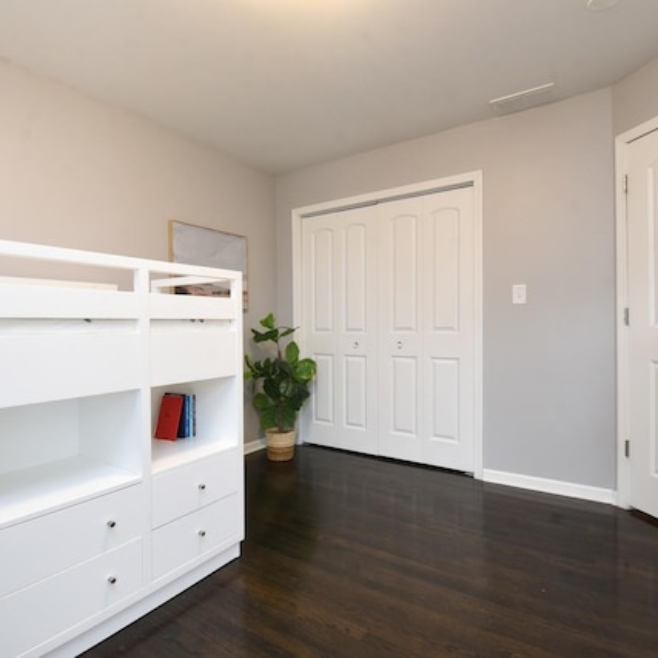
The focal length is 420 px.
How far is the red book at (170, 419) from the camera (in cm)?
207.8
